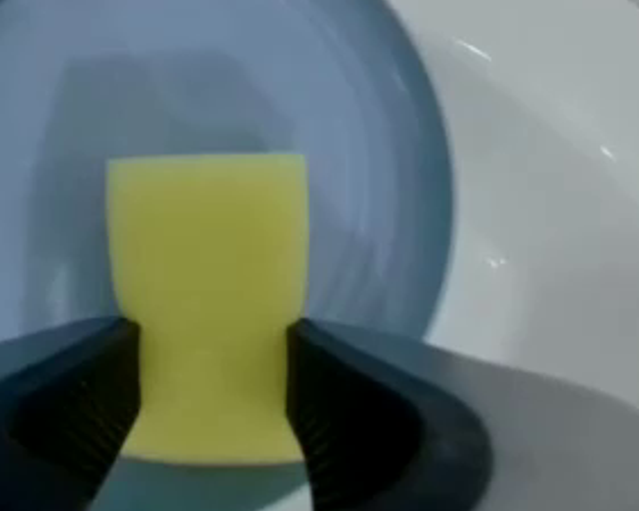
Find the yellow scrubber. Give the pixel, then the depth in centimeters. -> column 203, row 287, 10 cm
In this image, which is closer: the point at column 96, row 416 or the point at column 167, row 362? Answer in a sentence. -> In the comparison between the point at column 96, row 416 and the point at column 167, row 362, the closer to the camera is the point at column 96, row 416.
